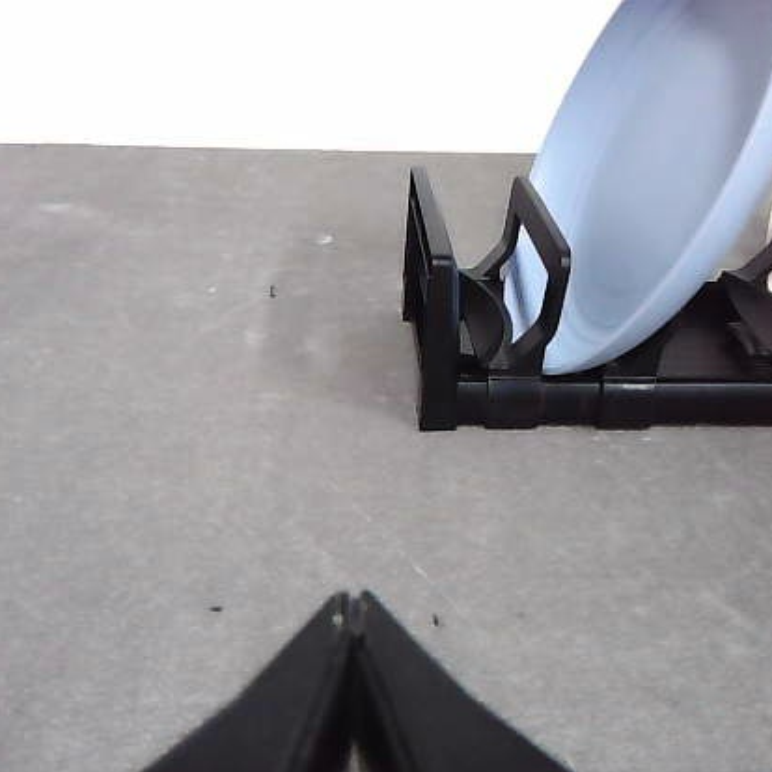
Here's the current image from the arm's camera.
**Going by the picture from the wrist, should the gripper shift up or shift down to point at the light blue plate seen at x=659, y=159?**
up

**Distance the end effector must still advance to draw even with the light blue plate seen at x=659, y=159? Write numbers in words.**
thirty centimetres

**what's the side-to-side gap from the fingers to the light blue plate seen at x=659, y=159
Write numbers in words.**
right: fourteen centimetres

